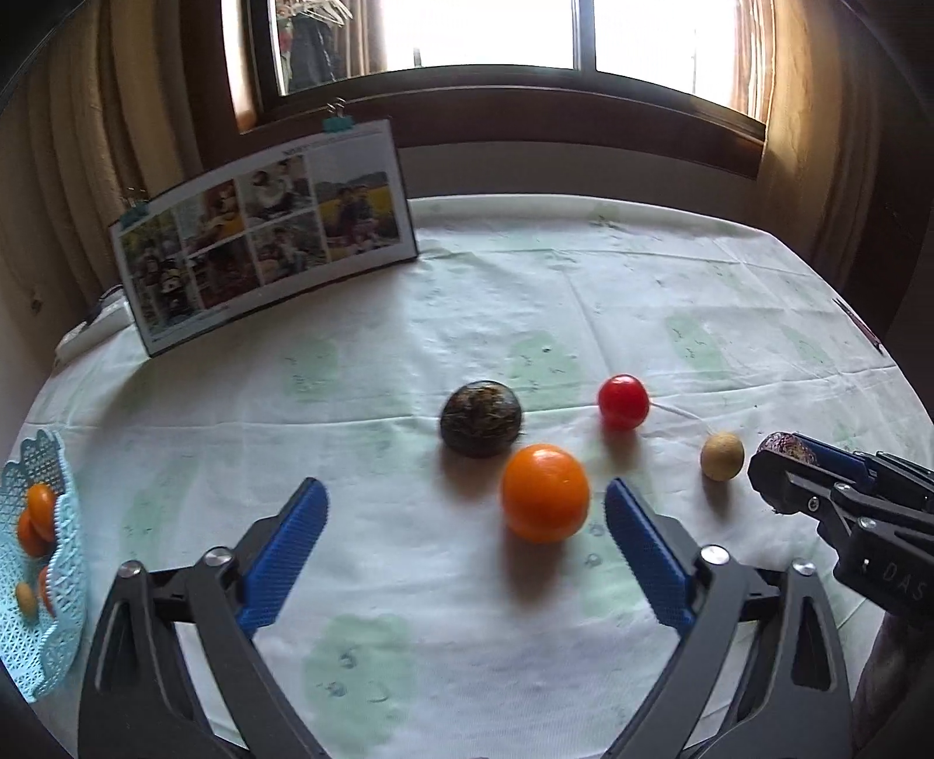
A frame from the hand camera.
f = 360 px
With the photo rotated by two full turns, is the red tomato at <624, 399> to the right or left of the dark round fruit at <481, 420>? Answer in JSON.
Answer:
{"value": "right"}
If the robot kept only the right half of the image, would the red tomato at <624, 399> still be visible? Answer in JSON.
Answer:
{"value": "yes"}
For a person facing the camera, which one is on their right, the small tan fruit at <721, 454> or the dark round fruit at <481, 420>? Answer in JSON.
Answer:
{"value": "the dark round fruit"}
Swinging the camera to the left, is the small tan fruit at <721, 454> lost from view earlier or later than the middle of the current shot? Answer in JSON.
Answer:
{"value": "earlier"}
